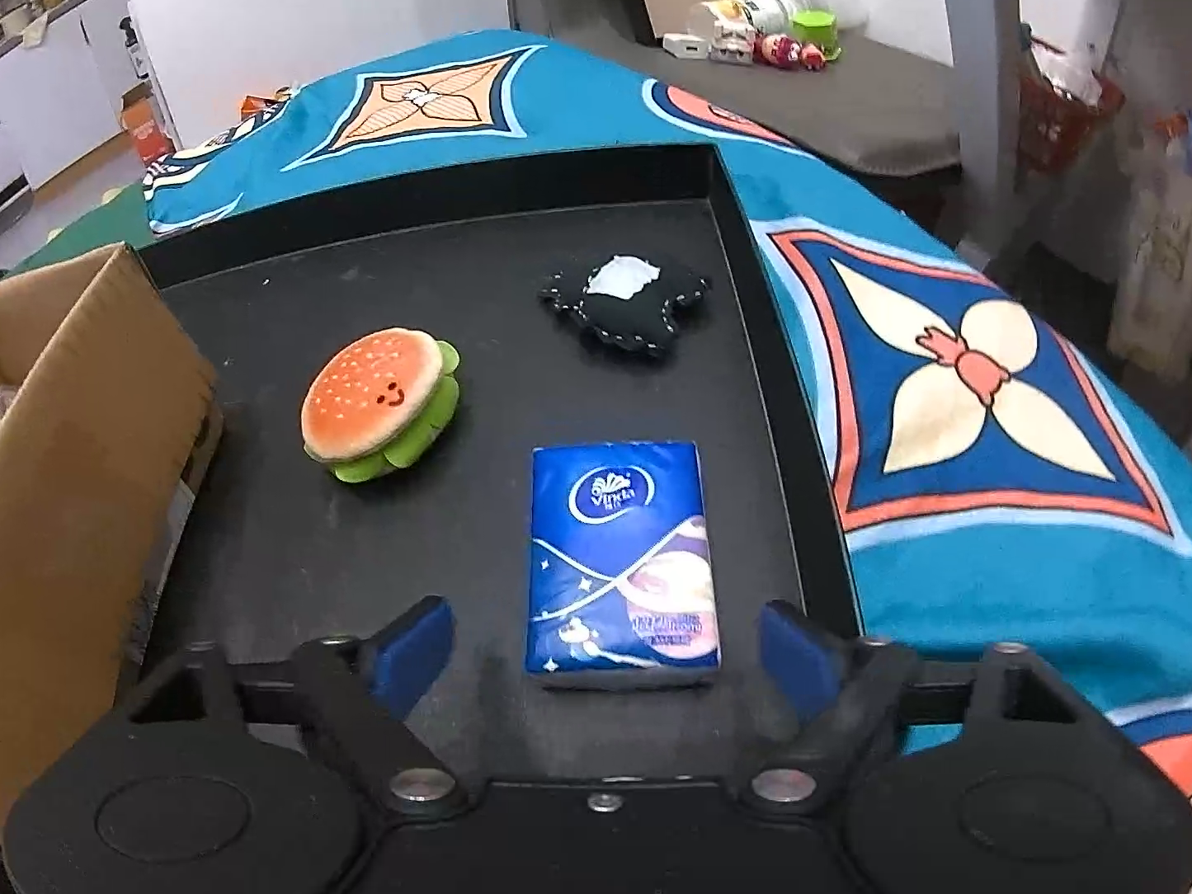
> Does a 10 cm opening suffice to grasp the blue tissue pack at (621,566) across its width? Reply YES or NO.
YES
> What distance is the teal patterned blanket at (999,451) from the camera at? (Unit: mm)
199 mm
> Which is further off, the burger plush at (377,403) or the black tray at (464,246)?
the black tray
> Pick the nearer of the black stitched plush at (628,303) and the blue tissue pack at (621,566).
the blue tissue pack
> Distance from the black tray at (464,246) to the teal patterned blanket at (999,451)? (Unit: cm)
25.1 cm
